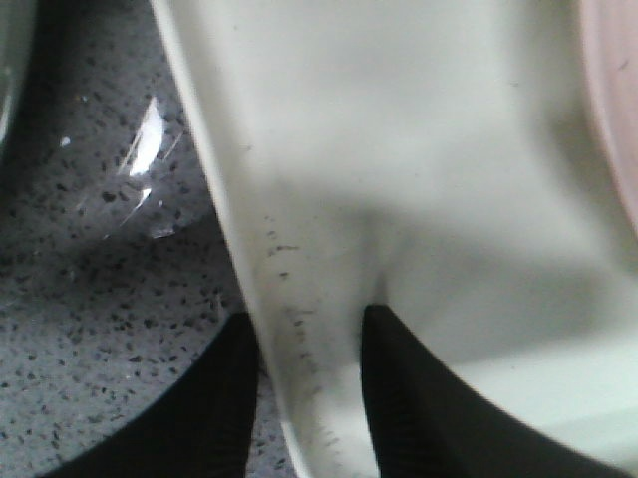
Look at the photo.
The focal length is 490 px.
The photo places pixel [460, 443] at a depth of 65 millimeters.
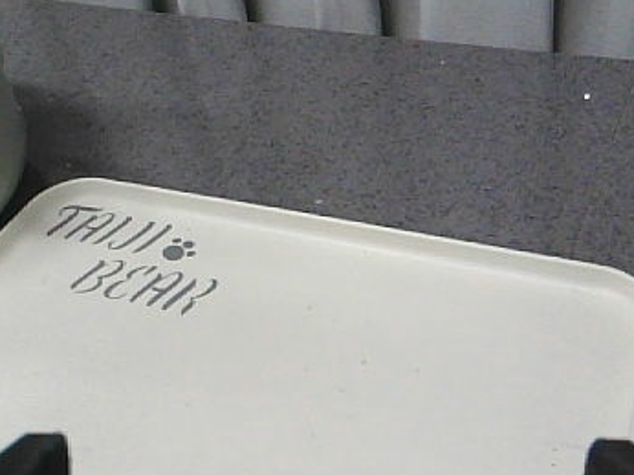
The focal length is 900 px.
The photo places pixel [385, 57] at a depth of 685 millimeters.
